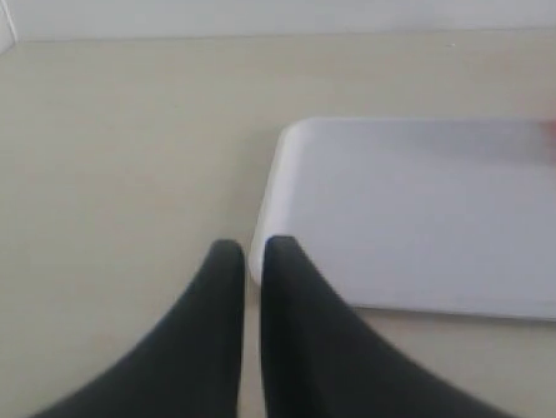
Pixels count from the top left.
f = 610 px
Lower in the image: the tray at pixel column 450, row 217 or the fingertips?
the fingertips

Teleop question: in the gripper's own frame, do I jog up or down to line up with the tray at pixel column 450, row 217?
down

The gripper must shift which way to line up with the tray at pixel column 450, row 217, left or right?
right

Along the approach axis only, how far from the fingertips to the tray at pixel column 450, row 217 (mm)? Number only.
252

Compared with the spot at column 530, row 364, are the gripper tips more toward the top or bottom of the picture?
top

